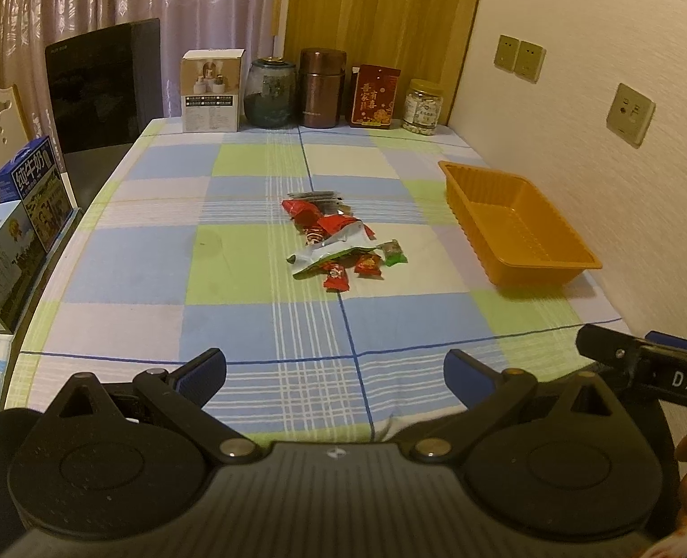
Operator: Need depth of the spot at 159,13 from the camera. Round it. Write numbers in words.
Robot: One hundred one centimetres
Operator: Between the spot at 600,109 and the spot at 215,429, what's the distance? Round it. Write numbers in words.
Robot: Sixty-nine centimetres
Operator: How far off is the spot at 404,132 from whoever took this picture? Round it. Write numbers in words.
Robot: Eighty-one centimetres
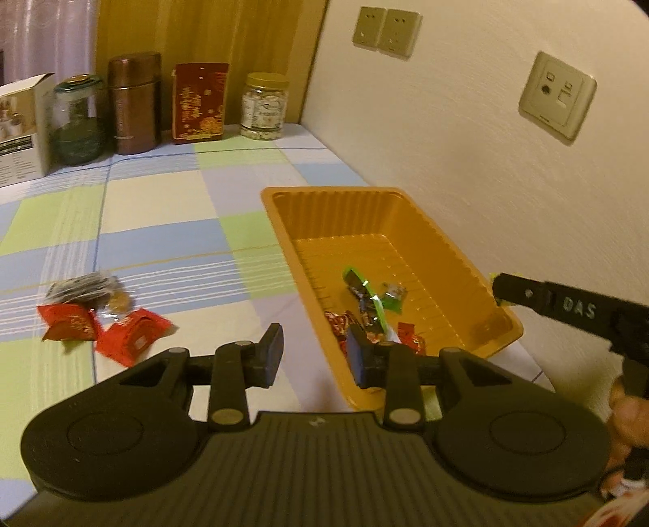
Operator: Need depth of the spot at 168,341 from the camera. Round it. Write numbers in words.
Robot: Twenty-five centimetres
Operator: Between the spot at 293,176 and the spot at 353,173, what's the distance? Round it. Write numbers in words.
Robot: Thirteen centimetres
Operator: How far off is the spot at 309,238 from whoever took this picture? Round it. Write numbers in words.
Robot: Forty centimetres
